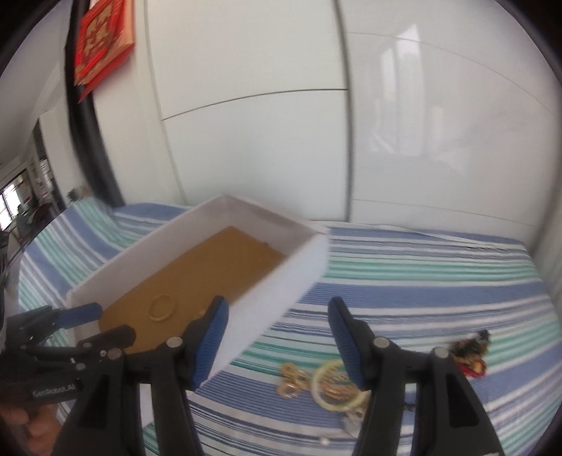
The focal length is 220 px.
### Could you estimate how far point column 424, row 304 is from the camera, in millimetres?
roughly 320 mm

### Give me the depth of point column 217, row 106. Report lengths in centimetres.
roughly 44.1 cm

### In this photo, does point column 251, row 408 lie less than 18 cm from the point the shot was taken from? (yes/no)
no

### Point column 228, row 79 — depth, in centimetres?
roughly 39.1 cm

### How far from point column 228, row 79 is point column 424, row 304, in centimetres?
roughly 63.8 cm

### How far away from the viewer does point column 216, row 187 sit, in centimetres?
roughly 59.6 cm

